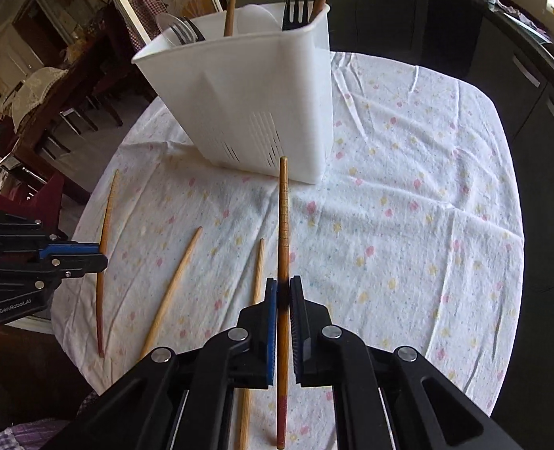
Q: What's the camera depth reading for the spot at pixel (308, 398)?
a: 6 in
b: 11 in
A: a
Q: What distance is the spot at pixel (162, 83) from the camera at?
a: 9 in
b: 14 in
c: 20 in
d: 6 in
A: d
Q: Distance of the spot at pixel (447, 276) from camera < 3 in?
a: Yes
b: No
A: b
